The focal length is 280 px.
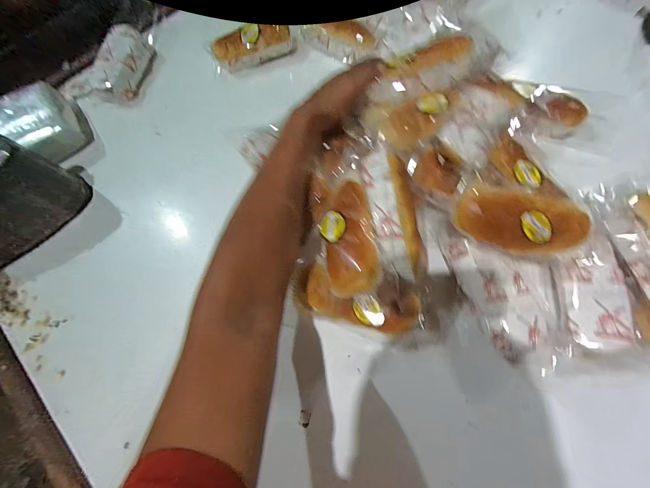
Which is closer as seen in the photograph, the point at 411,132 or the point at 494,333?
the point at 494,333

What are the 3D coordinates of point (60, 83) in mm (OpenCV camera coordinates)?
(-466, -283, 501)

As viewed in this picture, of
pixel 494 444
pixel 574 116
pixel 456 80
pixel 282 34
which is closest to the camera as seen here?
pixel 494 444

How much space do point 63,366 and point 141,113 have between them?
39.1 centimetres

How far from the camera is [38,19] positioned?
47.3 cm

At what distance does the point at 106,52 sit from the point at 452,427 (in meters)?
0.755

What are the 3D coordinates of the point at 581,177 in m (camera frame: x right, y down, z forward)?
(0.355, -0.092, 0.393)

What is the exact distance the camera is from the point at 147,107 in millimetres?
480

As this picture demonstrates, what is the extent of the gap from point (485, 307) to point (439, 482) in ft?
0.619

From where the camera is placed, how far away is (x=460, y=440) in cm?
30.7

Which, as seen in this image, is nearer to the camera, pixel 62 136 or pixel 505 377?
pixel 505 377

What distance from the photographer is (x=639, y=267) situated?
0.965 ft

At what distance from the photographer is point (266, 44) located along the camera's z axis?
499 millimetres

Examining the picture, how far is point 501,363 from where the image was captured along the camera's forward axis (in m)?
0.321

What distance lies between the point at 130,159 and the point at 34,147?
11.1cm

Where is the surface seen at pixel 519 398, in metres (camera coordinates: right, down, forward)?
(0.213, 0.169, 0.310)

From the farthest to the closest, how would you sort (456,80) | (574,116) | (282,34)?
(282,34), (574,116), (456,80)

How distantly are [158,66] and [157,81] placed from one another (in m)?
0.042

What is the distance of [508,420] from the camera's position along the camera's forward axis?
0.307 metres

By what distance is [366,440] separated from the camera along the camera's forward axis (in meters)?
0.311

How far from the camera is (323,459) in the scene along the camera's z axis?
11.98 inches

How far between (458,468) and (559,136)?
45.7 centimetres

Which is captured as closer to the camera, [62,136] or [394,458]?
[394,458]
